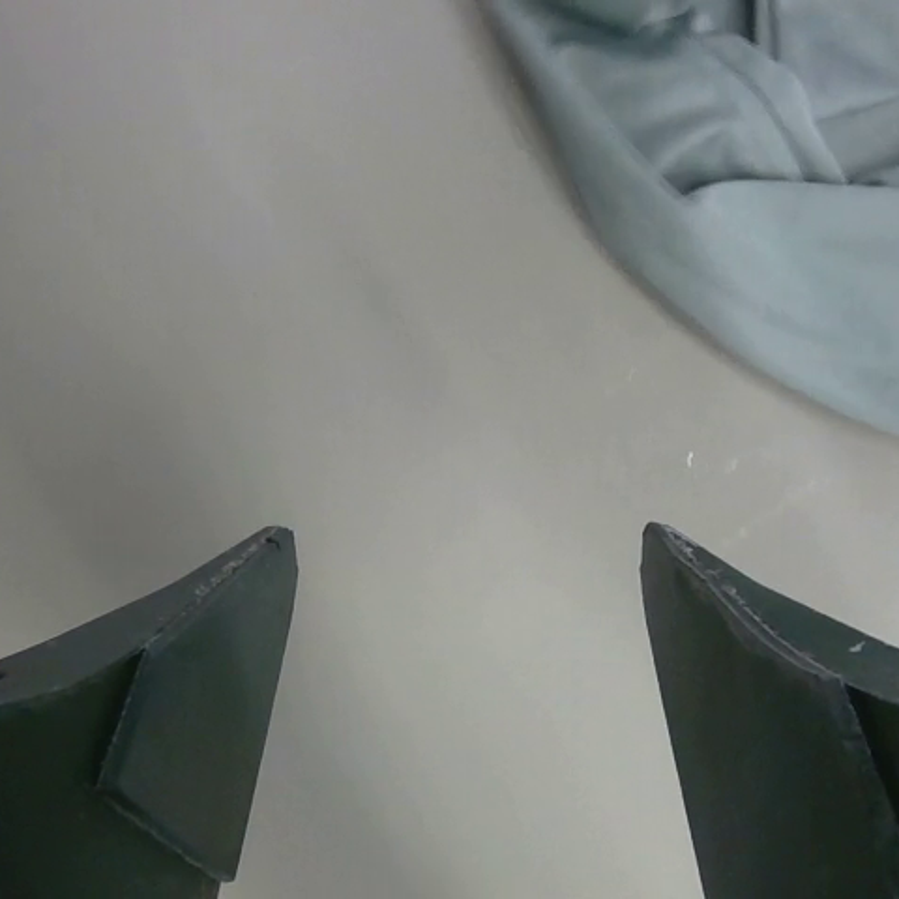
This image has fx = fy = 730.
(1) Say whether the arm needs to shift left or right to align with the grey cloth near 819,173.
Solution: right
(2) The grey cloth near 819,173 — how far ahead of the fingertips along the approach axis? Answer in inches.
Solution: 8.5 in
